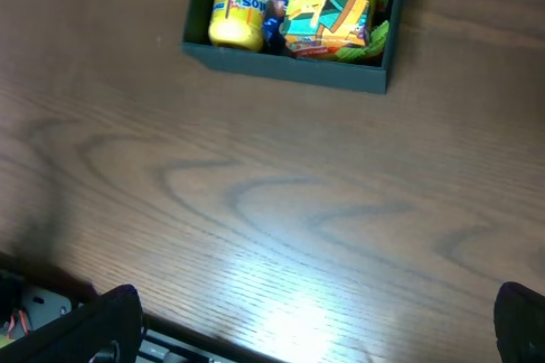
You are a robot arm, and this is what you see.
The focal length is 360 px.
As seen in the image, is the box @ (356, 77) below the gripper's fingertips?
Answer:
No
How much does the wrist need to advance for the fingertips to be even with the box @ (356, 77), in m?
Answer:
0.28 meters
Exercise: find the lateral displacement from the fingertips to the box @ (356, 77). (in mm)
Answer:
Right 40 millimeters
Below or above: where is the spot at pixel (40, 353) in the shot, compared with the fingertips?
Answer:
Below
